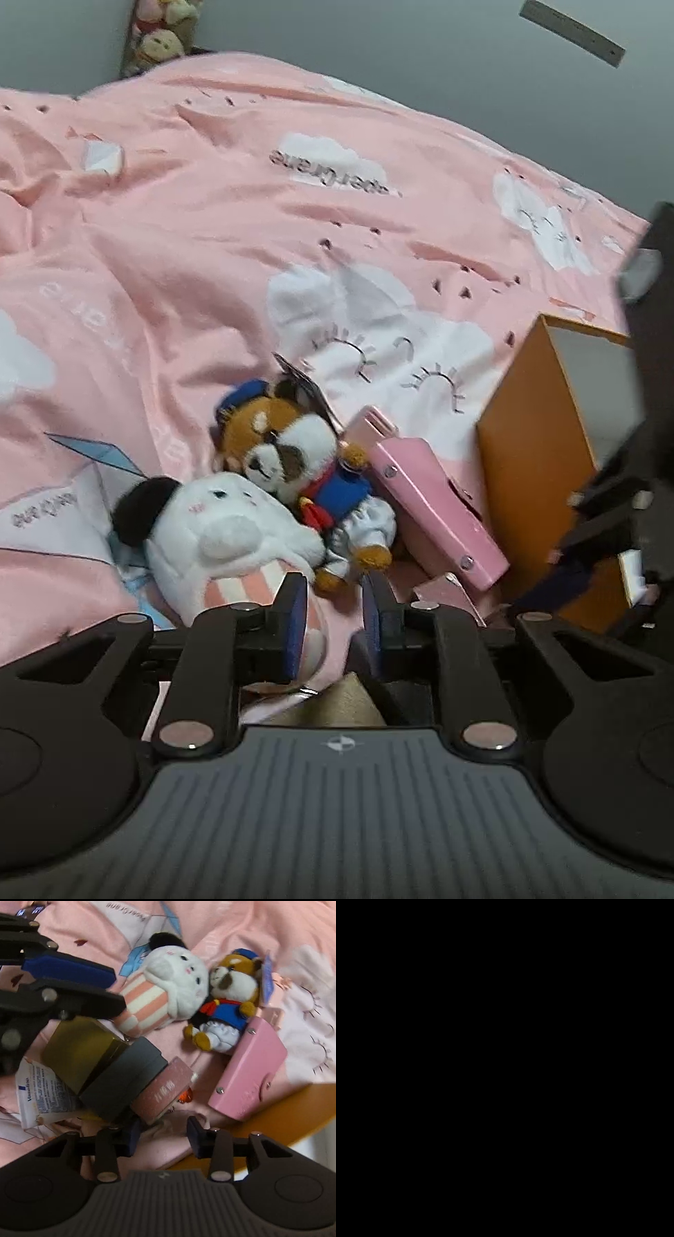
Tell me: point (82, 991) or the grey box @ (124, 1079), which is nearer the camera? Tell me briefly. point (82, 991)
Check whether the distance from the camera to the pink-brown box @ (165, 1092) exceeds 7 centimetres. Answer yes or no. Yes.
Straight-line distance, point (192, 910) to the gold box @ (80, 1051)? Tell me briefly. My estimate is 19.6 centimetres.
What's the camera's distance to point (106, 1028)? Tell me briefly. I'd estimate 15.5 centimetres.
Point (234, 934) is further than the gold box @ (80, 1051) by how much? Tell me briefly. Depth difference is 5.6 centimetres.
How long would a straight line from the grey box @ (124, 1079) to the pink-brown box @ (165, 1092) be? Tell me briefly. About 3.4 centimetres, straight-line.
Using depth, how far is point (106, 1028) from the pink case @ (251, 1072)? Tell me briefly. Somewhere around 14.3 centimetres.
